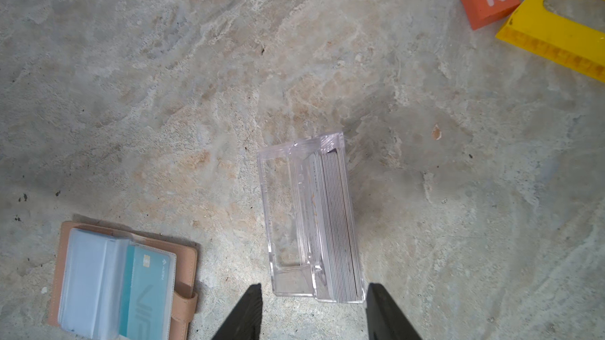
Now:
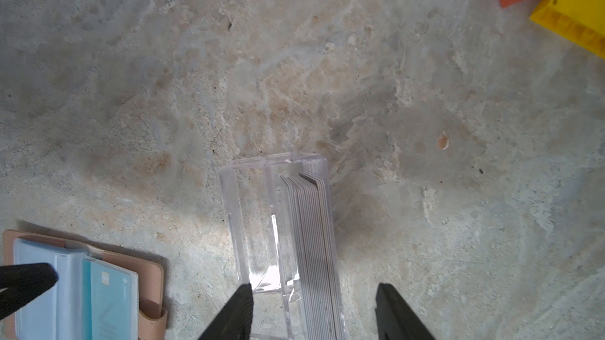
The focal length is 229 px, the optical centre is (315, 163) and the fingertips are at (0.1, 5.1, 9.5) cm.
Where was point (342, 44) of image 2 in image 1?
[351, 61]
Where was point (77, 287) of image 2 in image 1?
[119, 273]
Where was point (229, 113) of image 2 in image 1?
[260, 117]
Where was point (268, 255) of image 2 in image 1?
[290, 238]
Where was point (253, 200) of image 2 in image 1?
[278, 188]
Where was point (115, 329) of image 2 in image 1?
[150, 310]
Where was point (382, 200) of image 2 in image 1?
[388, 184]
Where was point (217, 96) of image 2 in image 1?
[250, 104]
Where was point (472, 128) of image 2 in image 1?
[460, 121]
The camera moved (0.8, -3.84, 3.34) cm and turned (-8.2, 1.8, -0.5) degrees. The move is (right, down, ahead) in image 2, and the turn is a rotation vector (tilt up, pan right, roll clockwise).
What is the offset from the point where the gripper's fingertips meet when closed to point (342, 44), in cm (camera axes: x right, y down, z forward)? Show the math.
Same point in image 1: (351, 61)
Lens distortion: small
With the camera's turn undone = (351, 61) rotated by (8.2, -1.8, 0.5) degrees = (347, 20)
Shift in y = 20 - 44 = -24 px
Pixels from centre = 20 - 163 = -143 px
Depth = (focal length * move down - pixels from centre * move ahead) / shift = (229 * (-3.84) - (-143) * 3.34) / (-24) = (-879.36 - (-477.62)) / (-24) = -401.74 / (-24) = 16.7 cm
Right of the camera: about 2.0 cm
Down from the camera: about -8.1 cm
Offset = (right, down, depth) - fingertips = (2.0, -8.1, 16.7) - (0.1, 5.1, 9.5) = (1.9, -13.2, 7.2) cm
If I closed now, would that point be between the fingertips? no
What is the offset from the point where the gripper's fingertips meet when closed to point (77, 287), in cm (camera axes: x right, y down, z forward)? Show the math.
Same point in image 1: (119, 273)
Lens distortion: small
With the camera's turn undone = (119, 273) rotated by (8.2, -1.8, 0.5) degrees = (117, 236)
Shift in y = 236 - 287 = -51 px
Pixels from centre = 236 - 163 = 73 px
Depth = (focal length * move down - pixels from centre * move ahead) / shift = (229 * (-3.84) - 73 * 3.34) / (-51) = (-879.36 - 243.82) / (-51) = -1123.18 / (-51) = 22.0 cm
Right of the camera: about -22.9 cm
Down from the camera: about 11.1 cm
Offset = (right, down, depth) - fingertips = (-22.9, 11.1, 22.0) - (0.1, 5.1, 9.5) = (-23.0, 6.0, 12.5) cm
If I closed now, would that point be between the fingertips? no
